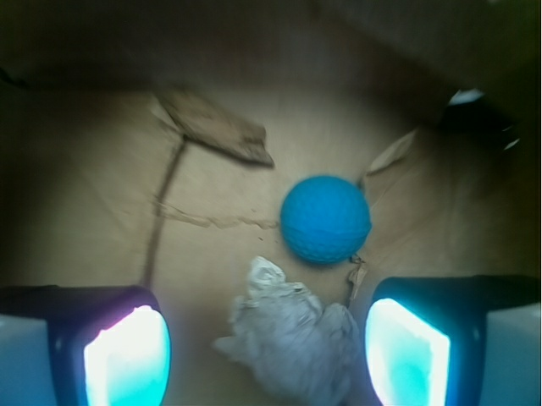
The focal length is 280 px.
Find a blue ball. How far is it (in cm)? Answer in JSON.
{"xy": [326, 218], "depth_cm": 10.9}
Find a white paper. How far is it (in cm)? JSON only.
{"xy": [292, 342], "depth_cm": 9.8}
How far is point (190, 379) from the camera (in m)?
0.133
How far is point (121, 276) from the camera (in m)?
0.133
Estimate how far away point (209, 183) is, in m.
0.145
